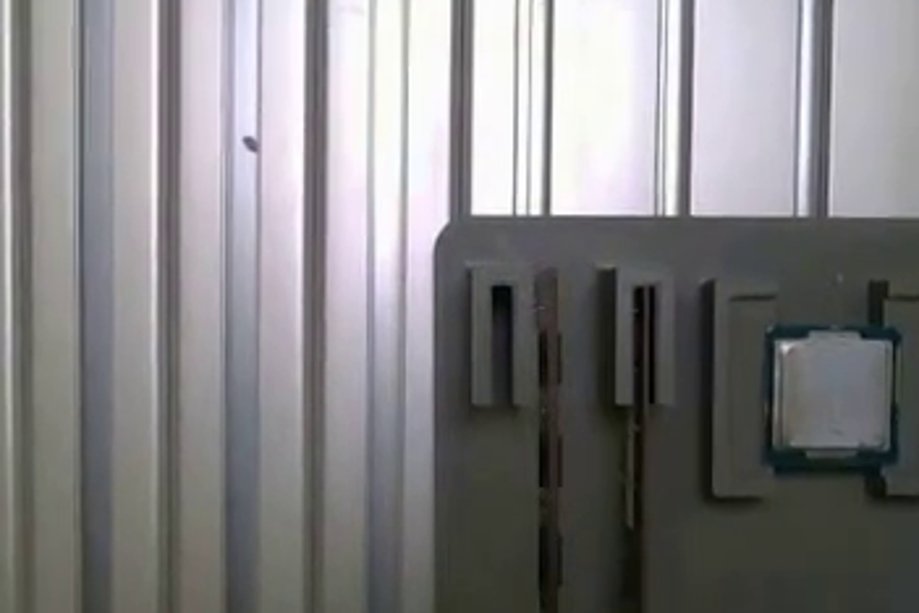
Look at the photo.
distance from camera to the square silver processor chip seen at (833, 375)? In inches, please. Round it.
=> 11 in.
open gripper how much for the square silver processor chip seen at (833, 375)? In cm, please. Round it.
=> 3 cm.
